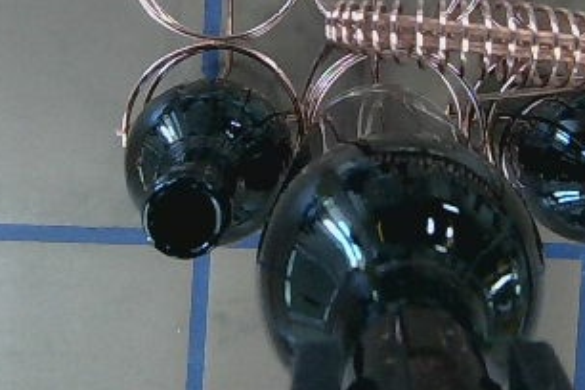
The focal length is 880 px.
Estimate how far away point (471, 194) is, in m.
0.20
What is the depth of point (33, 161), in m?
0.52
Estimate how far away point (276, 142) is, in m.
0.37
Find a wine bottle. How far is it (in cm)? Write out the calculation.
Position in the image: (211, 148)
Edge pixels: (131, 192), (289, 131)
Size in pixels = √((289 - 131)² + (192 - 131)²) = 169 px
Physical size ≈ 7.0 cm
Distance = focal length · physical size / size in pixels = 880 · 7.0 / 169 = 36.4 cm
